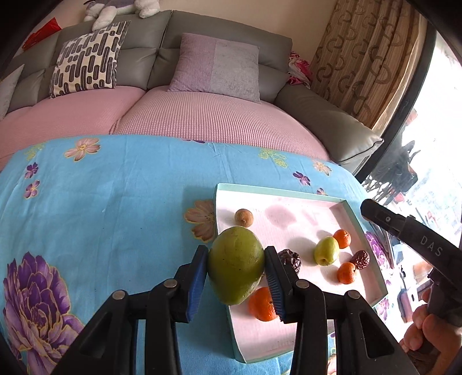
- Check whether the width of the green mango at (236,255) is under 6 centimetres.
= Yes.
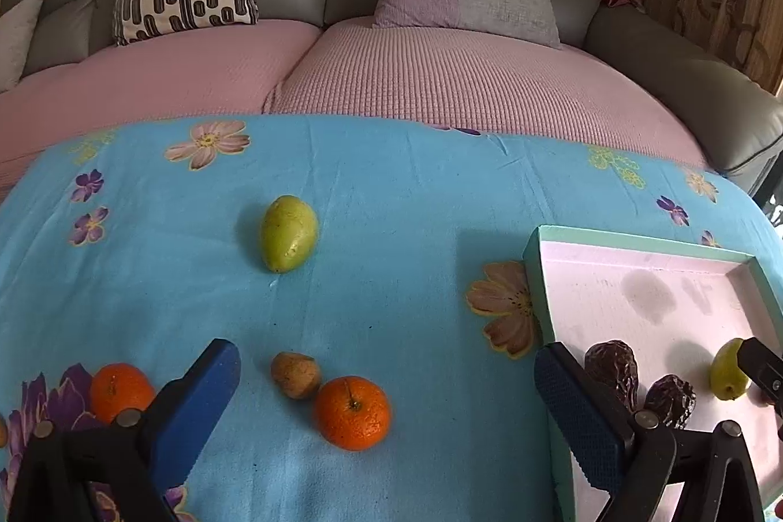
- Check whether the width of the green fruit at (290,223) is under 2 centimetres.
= No.
